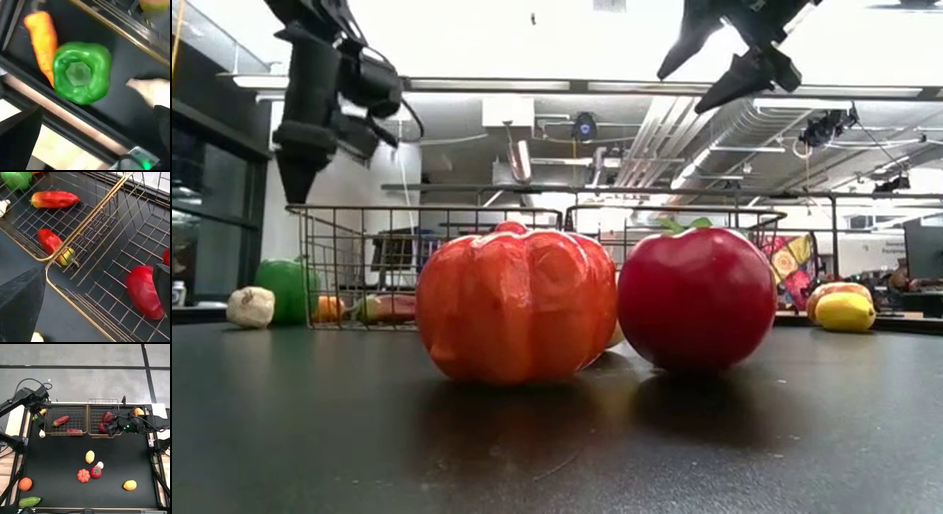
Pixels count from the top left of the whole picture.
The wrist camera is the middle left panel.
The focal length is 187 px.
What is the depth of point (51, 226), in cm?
47.0
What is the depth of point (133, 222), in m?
0.42
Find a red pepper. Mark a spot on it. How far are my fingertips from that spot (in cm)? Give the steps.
Where the fingertips would meet: at (103, 271), depth ≈ 10.9 cm
Red pepper: at (55, 199), depth ≈ 47.1 cm
Ahead = object depth - fingertip depth = 47.1 - 10.9 = 36.2 cm
Right of the fingertips ≈ -8.6 cm
Down from the fingertips ≈ -12.0 cm
Total distance = sqrt(ahead^2 + right^2 + down^2) = sqrt(36.2^2 + (-8.6)^2 + (-12.0)^2) = 39.1 cm
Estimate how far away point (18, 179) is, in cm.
52.6
